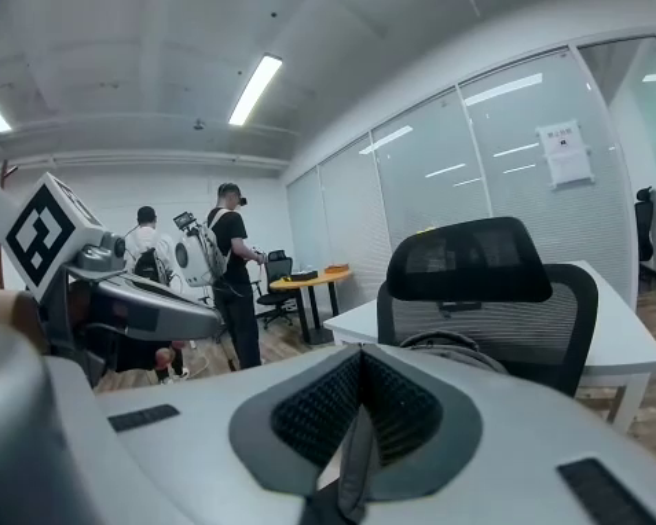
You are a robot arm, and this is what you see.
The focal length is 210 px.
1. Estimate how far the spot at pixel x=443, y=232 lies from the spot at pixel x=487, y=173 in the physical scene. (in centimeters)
Taking depth into account, the spot at pixel x=487, y=173 and the spot at pixel x=443, y=232 are 148.2 centimeters apart.
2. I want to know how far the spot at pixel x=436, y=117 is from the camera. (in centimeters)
The camera is separated from the spot at pixel x=436, y=117 by 150.3 centimeters.
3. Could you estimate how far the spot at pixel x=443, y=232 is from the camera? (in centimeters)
Seen from the camera, the spot at pixel x=443, y=232 lies at a depth of 41.4 centimeters.
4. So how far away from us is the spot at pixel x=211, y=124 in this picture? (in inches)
Relative to the camera, the spot at pixel x=211, y=124 sits at a depth of 95.5 inches.
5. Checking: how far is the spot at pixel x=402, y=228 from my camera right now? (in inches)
The spot at pixel x=402, y=228 appears at a camera distance of 80.3 inches.
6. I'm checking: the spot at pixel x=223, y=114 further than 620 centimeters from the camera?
no
